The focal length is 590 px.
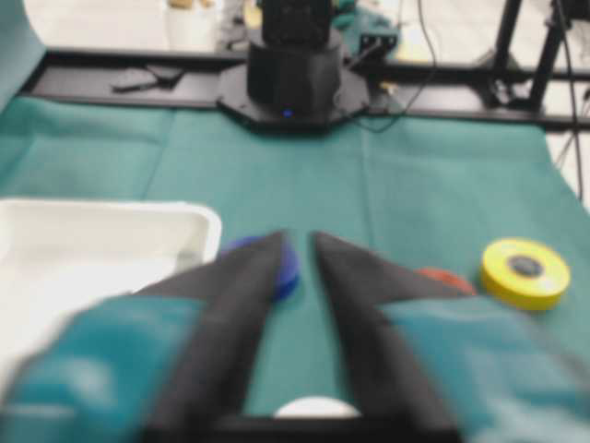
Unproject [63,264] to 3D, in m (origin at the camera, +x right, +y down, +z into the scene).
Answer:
(-0.199, 0.042, 0.524)

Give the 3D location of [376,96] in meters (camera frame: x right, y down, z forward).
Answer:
(0.129, -0.173, 0.837)

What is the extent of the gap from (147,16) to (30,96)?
224.6 cm

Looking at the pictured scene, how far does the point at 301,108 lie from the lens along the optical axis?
750mm

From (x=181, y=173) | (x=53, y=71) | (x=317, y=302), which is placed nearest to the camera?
(x=317, y=302)

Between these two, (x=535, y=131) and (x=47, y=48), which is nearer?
(x=535, y=131)

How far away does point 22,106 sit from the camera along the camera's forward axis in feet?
2.41

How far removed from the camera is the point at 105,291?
109 millimetres

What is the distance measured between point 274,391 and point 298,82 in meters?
0.43

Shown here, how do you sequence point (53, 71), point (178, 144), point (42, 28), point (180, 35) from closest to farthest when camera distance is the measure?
point (178, 144)
point (53, 71)
point (180, 35)
point (42, 28)

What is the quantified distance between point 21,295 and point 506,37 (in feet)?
2.46

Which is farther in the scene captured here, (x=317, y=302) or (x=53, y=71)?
(x=53, y=71)

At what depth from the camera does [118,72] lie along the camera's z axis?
0.87 metres

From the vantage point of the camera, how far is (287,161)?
2.262ft

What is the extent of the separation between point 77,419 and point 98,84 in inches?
31.98

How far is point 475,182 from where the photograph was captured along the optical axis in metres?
0.67

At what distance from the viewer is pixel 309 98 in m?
0.75

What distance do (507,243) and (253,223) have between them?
9.57 inches

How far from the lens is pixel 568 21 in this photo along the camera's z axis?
741 millimetres

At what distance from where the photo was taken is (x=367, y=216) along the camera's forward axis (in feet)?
1.99

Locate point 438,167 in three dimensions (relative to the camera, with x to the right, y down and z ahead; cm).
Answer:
(18.0, -5.9, 69.3)

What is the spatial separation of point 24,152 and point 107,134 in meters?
0.10

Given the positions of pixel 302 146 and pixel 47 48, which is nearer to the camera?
pixel 302 146
